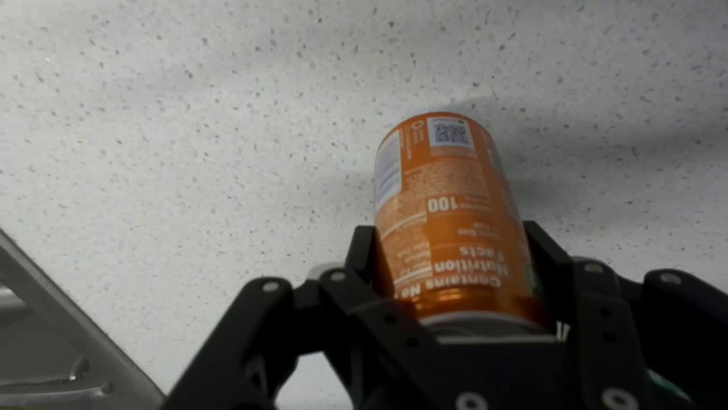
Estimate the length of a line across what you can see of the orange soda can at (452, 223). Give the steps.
True span: about 5.2 cm
Edge pixels: (376, 238), (517, 211)
Apparent span = sqrt((517 - 376)^2 + (238 - 211)^2) = 144 px
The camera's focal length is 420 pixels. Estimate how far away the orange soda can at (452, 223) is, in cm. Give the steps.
Depth = focal length * true span / apparent span = 420 * 5.2 / 144 = 15.2 cm
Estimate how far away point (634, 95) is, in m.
0.199
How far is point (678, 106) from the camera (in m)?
0.200
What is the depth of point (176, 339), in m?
0.358
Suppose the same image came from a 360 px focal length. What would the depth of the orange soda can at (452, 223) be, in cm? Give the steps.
Depth = focal length * true span / apparent span = 360 * 5.2 / 144 = 13.0 cm
